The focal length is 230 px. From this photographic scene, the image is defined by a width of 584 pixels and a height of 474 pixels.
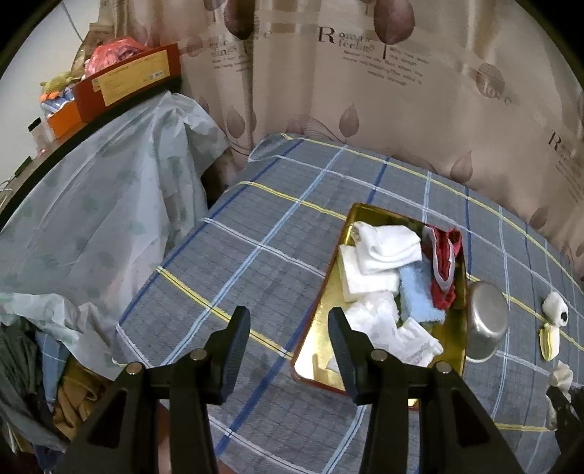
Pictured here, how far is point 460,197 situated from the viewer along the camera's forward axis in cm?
37.6

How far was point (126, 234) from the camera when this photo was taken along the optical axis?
1.868ft

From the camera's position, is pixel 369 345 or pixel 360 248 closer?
pixel 369 345

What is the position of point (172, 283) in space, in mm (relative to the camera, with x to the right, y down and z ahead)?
(-159, 44, 275)

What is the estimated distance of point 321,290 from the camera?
22.0cm

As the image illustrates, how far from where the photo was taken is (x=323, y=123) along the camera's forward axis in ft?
1.61

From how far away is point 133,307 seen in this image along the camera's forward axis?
25.3 cm

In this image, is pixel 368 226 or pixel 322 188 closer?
pixel 368 226

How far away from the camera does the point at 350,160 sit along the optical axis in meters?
0.45

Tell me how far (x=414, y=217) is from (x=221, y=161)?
0.69 metres

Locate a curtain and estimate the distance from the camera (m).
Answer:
[365,91], 0.367 m

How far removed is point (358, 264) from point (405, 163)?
1.132ft

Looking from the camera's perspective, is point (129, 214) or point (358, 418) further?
point (129, 214)

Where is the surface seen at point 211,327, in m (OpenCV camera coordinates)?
(-0.089, 0.089, 0.240)

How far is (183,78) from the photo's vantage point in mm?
514

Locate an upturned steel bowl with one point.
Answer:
[485,321]

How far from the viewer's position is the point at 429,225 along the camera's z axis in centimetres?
26.3

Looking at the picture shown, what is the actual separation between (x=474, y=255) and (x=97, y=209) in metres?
0.90

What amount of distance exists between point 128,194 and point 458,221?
0.84 metres
